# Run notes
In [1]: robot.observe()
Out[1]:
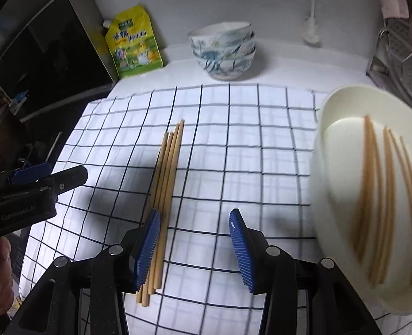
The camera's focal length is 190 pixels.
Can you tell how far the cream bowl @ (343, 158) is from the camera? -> About 18.9 cm.
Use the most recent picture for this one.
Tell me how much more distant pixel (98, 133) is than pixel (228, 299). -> About 15.2 cm.
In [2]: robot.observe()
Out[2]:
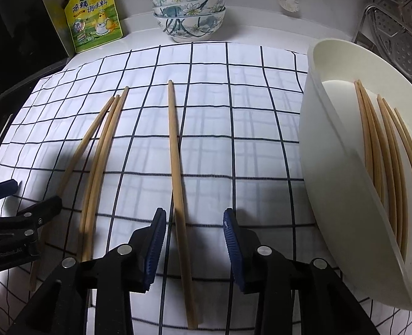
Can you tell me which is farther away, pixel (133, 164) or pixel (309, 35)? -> Pixel (309, 35).
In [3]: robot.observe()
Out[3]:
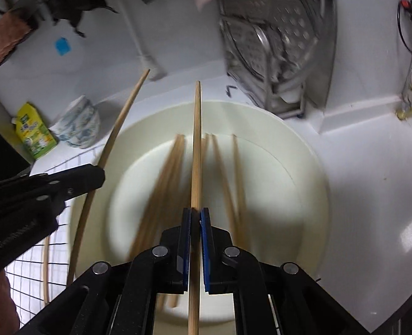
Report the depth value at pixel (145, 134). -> About 27.0 cm.
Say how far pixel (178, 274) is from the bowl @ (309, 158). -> About 16.6 cm.
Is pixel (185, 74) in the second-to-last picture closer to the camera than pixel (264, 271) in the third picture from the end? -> No.
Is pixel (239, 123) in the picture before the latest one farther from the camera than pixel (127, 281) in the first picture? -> Yes.
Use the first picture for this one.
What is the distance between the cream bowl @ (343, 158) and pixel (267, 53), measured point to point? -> About 30.2 cm.
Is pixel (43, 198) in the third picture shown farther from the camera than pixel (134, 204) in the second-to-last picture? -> No.
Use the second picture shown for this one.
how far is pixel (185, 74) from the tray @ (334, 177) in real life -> About 19.7 cm.
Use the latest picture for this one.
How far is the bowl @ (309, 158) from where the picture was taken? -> About 17.3 cm.
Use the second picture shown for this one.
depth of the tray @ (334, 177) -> About 8.2 cm.
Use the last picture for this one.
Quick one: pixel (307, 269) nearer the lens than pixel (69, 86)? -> Yes.
